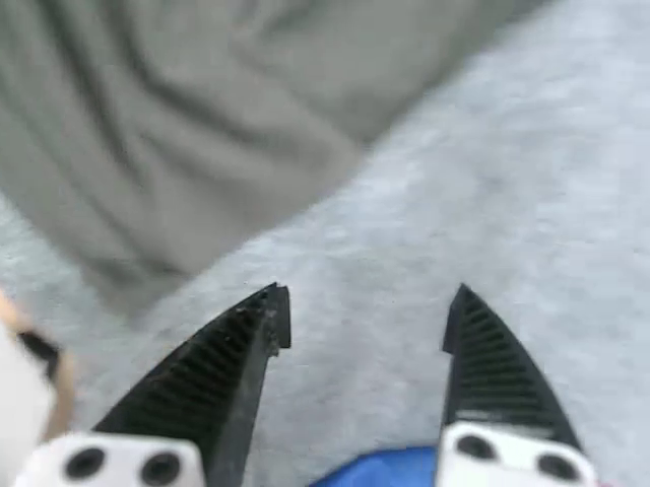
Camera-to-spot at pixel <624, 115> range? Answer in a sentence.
That's 20.4 cm.

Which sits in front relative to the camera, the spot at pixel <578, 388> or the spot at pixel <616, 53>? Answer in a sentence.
The spot at pixel <616, 53> sits closer.

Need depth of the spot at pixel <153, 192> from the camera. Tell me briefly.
Maybe 16.3 cm.

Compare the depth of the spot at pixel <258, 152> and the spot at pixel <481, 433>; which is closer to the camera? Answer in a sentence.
Pretty sure it's the spot at pixel <481, 433>.

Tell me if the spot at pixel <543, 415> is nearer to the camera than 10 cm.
Yes

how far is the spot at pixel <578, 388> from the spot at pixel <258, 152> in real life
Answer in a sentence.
I'd say 22.6 cm.

